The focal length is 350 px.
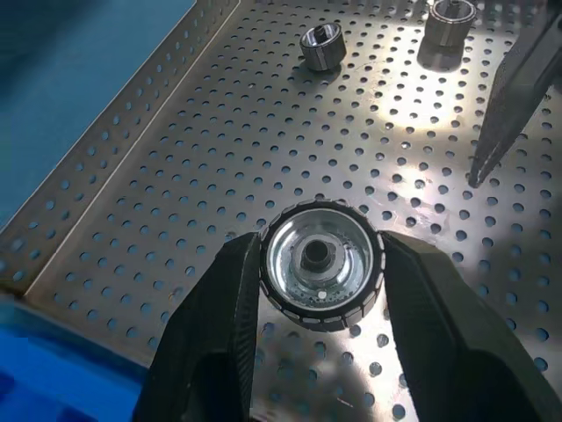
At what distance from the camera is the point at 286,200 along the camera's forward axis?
8.96 inches

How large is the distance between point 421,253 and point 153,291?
0.17m

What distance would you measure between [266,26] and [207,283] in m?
0.31

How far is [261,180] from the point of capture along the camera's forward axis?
0.785ft

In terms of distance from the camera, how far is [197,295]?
76 mm

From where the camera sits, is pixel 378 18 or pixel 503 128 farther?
pixel 378 18

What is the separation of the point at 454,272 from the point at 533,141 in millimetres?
214

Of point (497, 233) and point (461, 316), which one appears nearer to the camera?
point (461, 316)

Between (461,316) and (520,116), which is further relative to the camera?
(520,116)

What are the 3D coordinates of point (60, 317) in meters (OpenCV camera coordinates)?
(-0.134, 0.063, 0.205)

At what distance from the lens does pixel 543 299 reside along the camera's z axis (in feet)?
0.60

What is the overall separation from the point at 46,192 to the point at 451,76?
0.30 m

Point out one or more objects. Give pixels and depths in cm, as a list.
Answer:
- metal roller (322, 265): 10.1 cm

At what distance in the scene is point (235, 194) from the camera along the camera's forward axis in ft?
0.76

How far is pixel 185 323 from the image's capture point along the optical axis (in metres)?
0.07

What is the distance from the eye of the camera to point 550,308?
0.18 meters

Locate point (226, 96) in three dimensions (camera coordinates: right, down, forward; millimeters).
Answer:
(-46, -96, 281)

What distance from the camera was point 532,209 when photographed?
207mm
